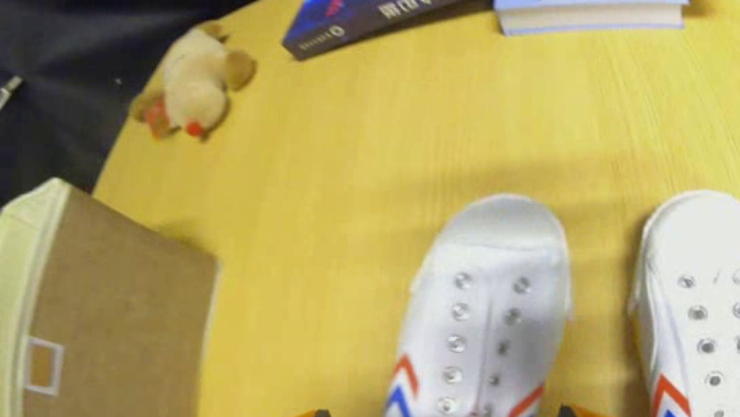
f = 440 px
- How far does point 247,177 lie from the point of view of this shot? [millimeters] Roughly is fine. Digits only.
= 431
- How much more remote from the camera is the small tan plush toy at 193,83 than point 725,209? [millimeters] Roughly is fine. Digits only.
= 341
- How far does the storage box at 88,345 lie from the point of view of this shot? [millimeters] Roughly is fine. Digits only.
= 252
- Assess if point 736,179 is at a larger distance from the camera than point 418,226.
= no
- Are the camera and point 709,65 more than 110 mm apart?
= yes
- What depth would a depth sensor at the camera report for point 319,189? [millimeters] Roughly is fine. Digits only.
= 372
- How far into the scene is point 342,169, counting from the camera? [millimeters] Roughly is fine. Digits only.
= 370
